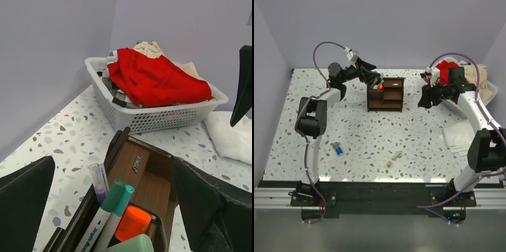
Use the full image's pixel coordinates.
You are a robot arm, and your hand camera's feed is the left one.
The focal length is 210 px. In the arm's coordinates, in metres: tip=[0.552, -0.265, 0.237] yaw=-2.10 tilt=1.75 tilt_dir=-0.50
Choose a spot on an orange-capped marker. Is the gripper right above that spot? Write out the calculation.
Orange-capped marker: pixel (131, 223)
Where the gripper would land: (101, 213)
Error right in the image ≈ 0.030 m
Error up in the image ≈ -0.003 m
Image right, in the arm's axes = (cos(yaw), sin(yaw)) = (cos(-2.10), sin(-2.10)) = (-0.505, -0.863)
Image up, in the arm's axes = (-sin(yaw), cos(yaw)) = (0.863, -0.505)
Move = error right · image right + error up · image up = 0.030 · (-0.505, -0.863) + (-0.003) · (0.863, -0.505) = (-0.018, -0.024) m
Goal = tip + move = (0.552, -0.265) + (-0.018, -0.024) = (0.534, -0.289) m
Distance to move = √((-0.018)² + (-0.024)²) = 0.030 m
Lined up (within 0.02 m)? 0.030 ≥ 0.02, so no
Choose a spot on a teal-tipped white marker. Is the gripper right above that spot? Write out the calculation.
Teal-tipped white marker: pixel (111, 210)
Where the gripper would land: (101, 213)
Error right in the image ≈ 0.008 m
Error up in the image ≈ 0.002 m
Image right, in the arm's axes = (cos(yaw), sin(yaw)) = (cos(-2.10), sin(-2.10)) = (-0.505, -0.863)
Image up, in the arm's axes = (-sin(yaw), cos(yaw)) = (0.863, -0.505)
Move = error right · image right + error up · image up = 0.008 · (-0.505, -0.863) + 0.002 · (0.863, -0.505) = (-0.002, -0.008) m
Goal = tip + move = (0.552, -0.265) + (-0.002, -0.008) = (0.550, -0.273) m
Distance to move = √((-0.002)² + (-0.008)²) = 0.008 m
Lined up (within 0.02 m)? 0.008 < 0.02, so yes
